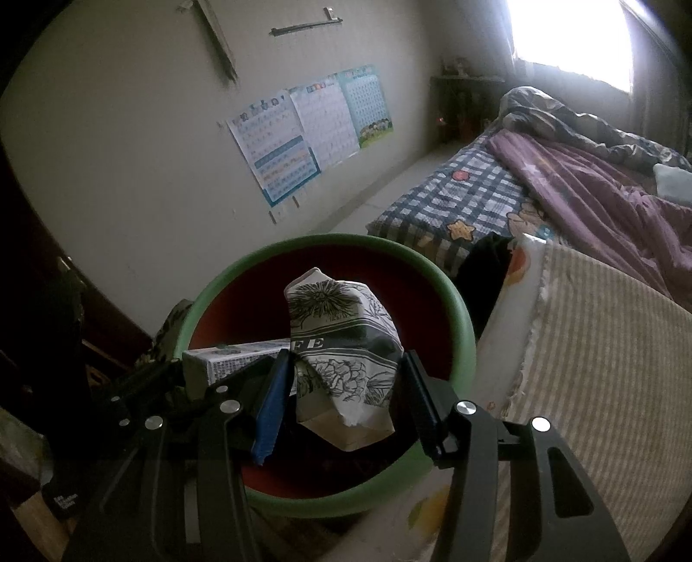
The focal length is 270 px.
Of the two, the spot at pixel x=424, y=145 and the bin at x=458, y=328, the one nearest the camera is the bin at x=458, y=328.
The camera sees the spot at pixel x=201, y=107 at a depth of 878 mm.
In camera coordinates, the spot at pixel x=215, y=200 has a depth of 1158 mm.
